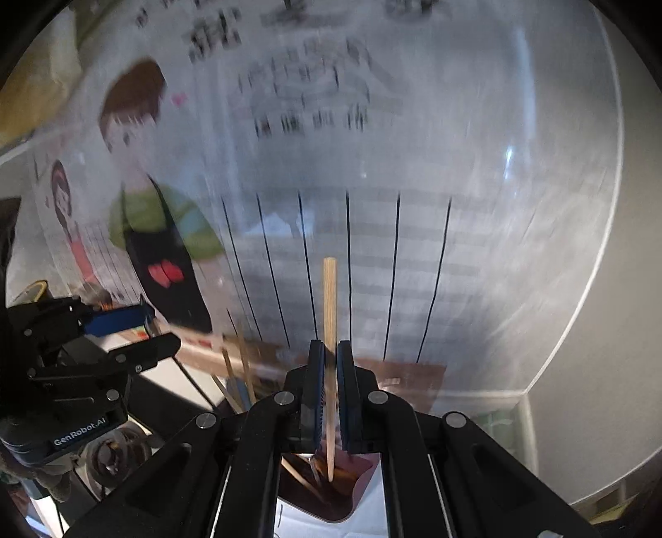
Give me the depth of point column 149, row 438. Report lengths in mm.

277

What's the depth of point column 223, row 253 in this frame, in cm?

26.2

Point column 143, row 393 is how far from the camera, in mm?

362

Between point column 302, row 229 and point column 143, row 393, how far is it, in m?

0.452

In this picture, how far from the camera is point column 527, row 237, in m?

0.168

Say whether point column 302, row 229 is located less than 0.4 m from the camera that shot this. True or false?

true

